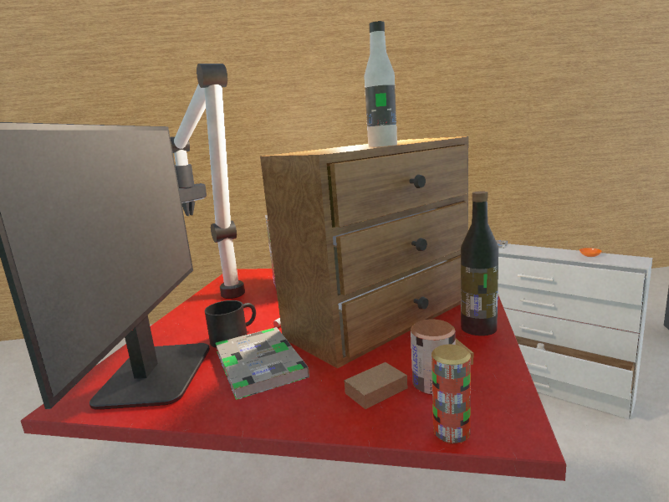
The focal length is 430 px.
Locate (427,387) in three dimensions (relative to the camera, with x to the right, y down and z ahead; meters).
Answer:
(0.157, 0.230, 0.732)

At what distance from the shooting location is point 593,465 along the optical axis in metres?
1.73

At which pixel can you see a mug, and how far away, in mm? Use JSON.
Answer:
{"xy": [227, 322], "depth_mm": 952}

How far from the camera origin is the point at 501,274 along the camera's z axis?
6.946 feet

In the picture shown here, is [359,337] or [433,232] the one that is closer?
[359,337]

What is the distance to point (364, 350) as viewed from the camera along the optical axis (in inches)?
34.23

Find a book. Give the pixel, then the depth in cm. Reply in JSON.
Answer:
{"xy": [260, 362], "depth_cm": 84.7}

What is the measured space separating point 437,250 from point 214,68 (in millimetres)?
676

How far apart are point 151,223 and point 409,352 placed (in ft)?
1.94

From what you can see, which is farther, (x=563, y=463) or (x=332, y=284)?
(x=332, y=284)

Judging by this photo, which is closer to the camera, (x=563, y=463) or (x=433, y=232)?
(x=563, y=463)

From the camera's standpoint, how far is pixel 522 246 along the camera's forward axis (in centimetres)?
222.3

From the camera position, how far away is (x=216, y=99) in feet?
3.48

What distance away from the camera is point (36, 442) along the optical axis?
2150mm

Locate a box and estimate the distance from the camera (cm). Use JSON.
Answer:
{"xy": [375, 385], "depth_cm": 73.1}

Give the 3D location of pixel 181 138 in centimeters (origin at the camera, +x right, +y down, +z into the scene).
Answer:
(-49.5, -36.3, 140.0)

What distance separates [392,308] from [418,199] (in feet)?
0.77

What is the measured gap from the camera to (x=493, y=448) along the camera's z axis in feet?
2.00

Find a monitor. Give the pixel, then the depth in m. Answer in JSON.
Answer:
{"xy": [94, 256], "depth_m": 0.688}

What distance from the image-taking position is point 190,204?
1572 millimetres

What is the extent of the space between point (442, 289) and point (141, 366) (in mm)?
663
